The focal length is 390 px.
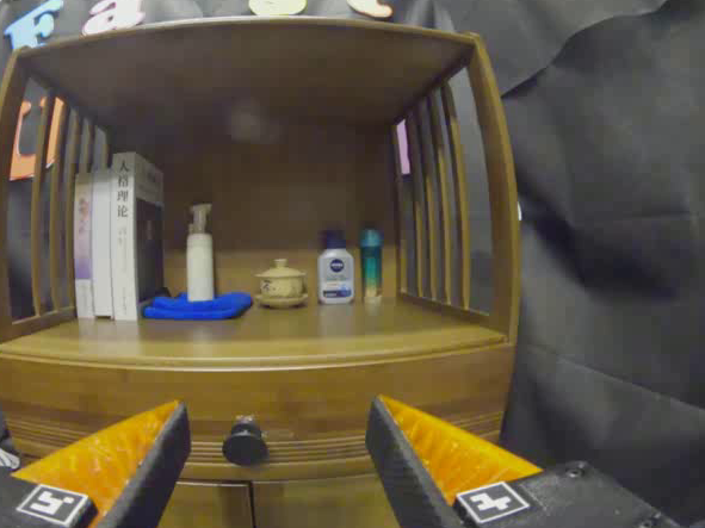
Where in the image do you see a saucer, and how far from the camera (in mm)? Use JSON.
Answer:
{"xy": [280, 284], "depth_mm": 595}

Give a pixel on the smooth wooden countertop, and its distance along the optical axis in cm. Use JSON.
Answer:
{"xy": [271, 335], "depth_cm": 41.6}

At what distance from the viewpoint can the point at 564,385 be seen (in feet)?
2.62

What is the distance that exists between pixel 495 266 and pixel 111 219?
1.629ft

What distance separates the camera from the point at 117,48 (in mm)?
313

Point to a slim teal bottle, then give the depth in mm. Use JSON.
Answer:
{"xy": [370, 265], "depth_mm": 688}

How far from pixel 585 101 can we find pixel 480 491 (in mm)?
952

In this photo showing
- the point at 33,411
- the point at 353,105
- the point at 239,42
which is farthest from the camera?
the point at 353,105

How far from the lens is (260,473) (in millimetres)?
306

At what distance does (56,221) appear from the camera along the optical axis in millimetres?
400

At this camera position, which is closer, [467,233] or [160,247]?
[467,233]

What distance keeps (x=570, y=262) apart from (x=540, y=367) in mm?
310

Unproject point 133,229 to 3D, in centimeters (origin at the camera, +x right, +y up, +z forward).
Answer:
(-30.0, 5.5, 46.6)

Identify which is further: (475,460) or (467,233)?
(467,233)

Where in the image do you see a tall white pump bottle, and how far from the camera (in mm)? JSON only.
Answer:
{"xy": [201, 255], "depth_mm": 600}

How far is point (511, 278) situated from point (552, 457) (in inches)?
30.91

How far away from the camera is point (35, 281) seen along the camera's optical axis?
355 mm

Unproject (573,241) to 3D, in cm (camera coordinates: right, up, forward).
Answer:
(53.3, 5.6, 80.3)

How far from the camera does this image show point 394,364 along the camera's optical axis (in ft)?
1.11

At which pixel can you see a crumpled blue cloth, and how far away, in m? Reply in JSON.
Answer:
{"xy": [197, 306], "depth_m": 0.500}

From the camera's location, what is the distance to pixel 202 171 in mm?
635

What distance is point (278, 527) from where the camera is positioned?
306 millimetres
